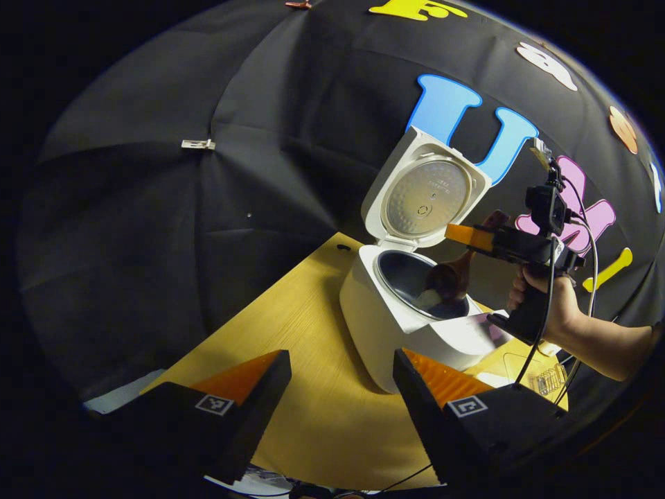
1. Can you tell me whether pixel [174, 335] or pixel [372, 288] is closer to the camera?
Pixel [372, 288]
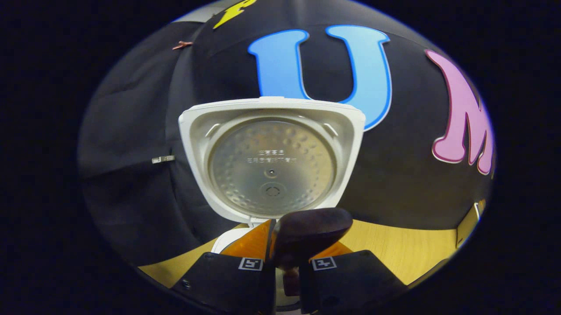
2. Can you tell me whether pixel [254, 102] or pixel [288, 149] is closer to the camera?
Pixel [254, 102]
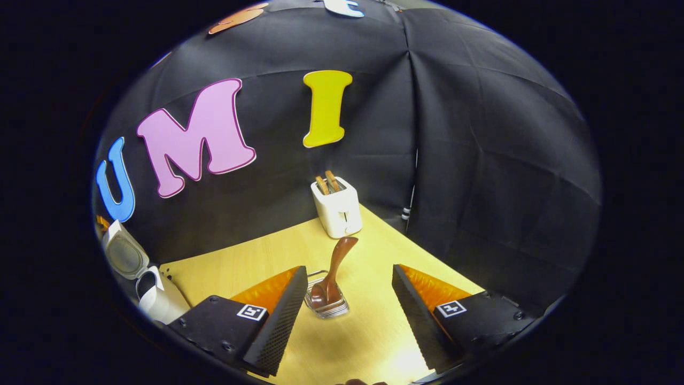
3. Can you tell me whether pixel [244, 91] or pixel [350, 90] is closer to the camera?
Pixel [244, 91]
